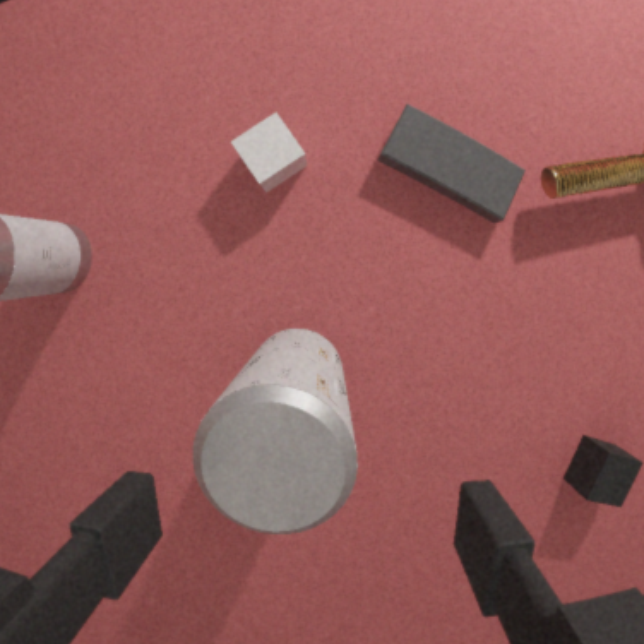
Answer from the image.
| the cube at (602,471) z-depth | 9.2 in |
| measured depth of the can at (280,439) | 5.1 in |
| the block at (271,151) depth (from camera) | 8.7 in |
